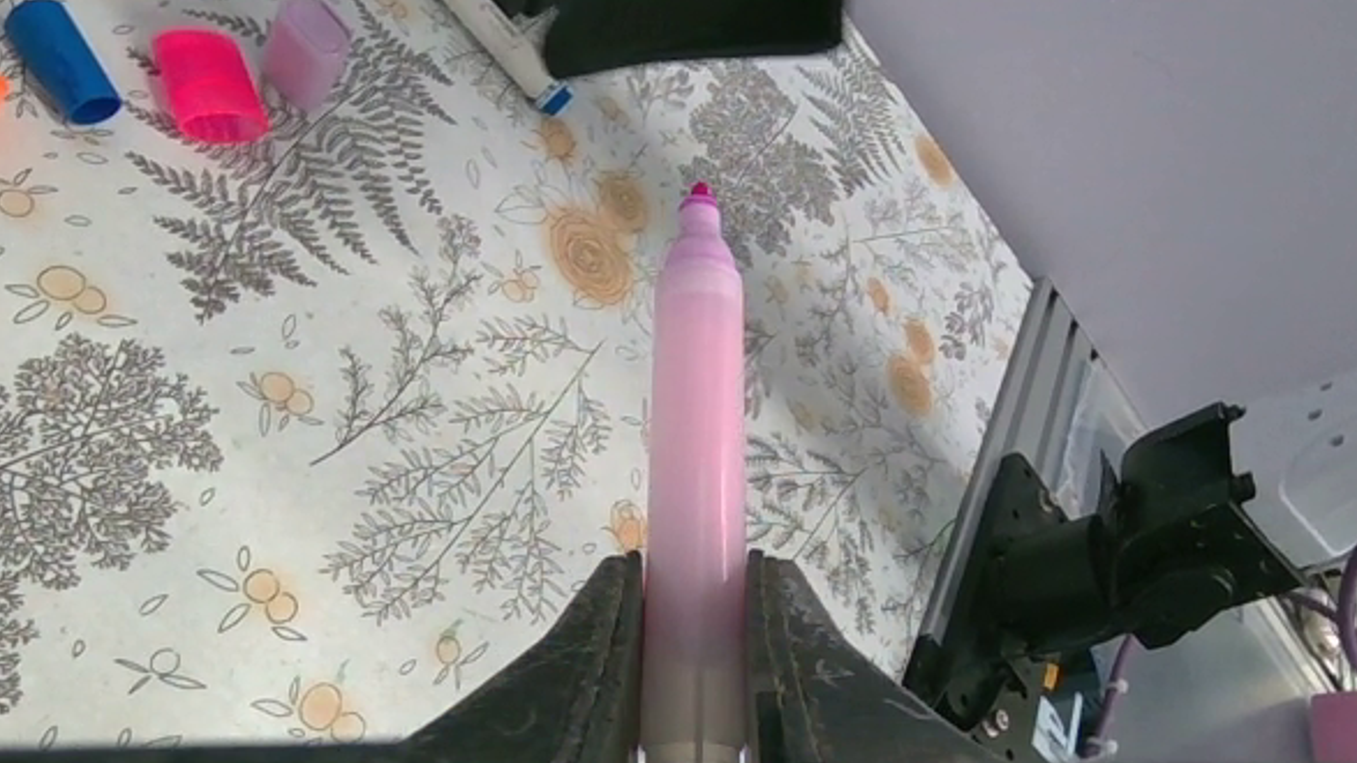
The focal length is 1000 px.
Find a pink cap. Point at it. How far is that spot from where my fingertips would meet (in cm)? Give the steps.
Where the fingertips would meet: pixel (706, 582), depth ~ 14.9 cm
Pink cap: pixel (216, 105), depth ~ 29.8 cm
Forward = object depth - fingertip depth = 29.8 - 14.9 = 14.9 cm
Right of the fingertips ~ -15.1 cm
Down from the fingertips ~ -12.5 cm
Distance = sqrt(forward**2 + right**2 + down**2) = sqrt(14.9**2 + (-15.1)**2 + (-12.5)**2) = 24.6 cm
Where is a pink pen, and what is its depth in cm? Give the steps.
Position in the image: (692, 595)
Edges: (651, 485), (744, 488)
Size in pixels = sqrt((744 - 651)**2 + (488 - 485)**2) = 93 px
Actual size ~ 1.3 cm
Distance = focal length * actual size / size in pixels = 1000 * 1.3 / 93 = 14.0 cm
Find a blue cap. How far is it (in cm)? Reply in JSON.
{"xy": [52, 47], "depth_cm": 27.0}
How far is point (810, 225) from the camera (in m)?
0.543
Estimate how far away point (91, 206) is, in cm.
27.5
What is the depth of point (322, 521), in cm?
29.0
